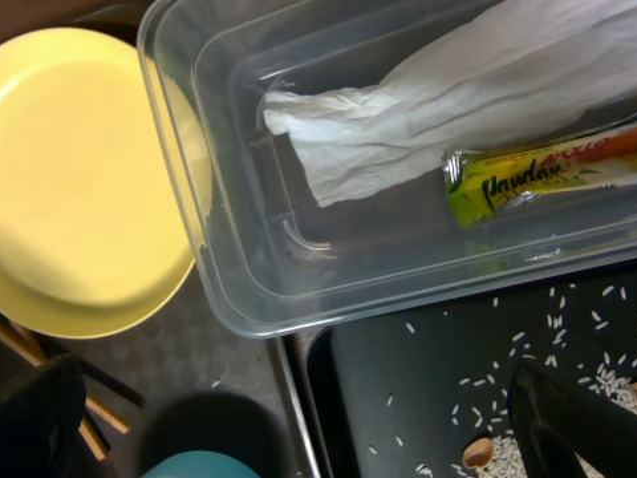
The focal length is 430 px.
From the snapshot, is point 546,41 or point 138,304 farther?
point 138,304

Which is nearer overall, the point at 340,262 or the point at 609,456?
the point at 609,456

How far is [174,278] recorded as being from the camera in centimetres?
25.8

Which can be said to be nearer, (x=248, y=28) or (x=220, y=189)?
(x=220, y=189)

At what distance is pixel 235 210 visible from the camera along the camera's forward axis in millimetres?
231

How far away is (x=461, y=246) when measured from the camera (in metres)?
0.24

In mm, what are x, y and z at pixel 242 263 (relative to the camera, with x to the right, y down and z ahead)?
(-34, 11, 188)

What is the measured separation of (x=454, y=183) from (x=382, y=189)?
0.123ft

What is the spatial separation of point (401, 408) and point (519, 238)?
4.74 inches

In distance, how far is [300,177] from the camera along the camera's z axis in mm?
249

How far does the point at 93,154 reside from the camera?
0.26m

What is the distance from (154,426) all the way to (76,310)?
9.3cm

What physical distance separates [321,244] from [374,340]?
66mm

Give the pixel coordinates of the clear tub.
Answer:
(268, 287)

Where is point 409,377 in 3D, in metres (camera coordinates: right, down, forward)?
(0.054, 0.083, 0.261)

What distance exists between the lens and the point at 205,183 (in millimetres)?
176

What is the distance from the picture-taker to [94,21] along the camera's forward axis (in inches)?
10.02

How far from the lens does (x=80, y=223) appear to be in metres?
0.27
